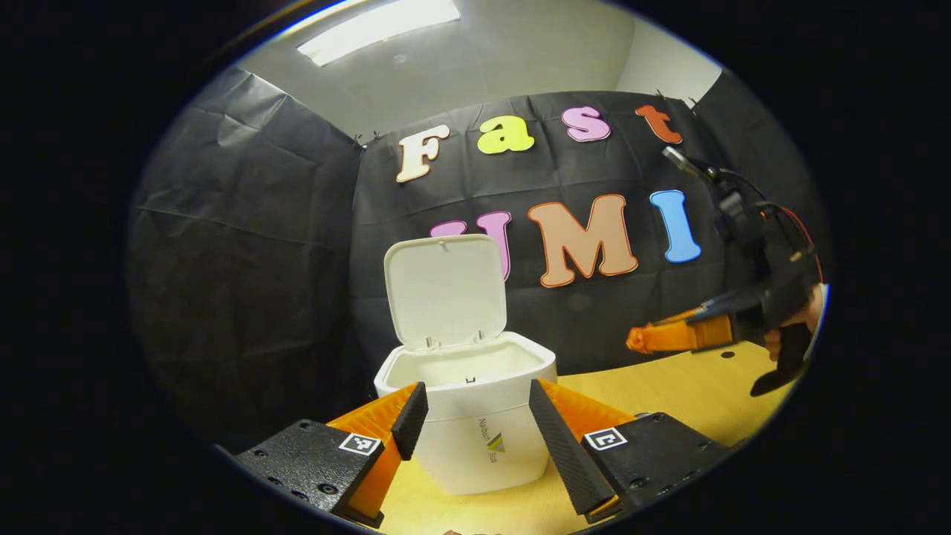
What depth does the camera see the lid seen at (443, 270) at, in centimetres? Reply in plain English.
It's 34.2 centimeters away.

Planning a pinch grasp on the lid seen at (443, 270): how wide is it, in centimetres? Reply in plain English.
I'd put it at 17.8 centimeters.

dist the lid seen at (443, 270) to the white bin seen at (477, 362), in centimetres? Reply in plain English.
Estimated: 17.4 centimeters.

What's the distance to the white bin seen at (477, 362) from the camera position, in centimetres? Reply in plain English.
The depth is 34.5 centimeters.

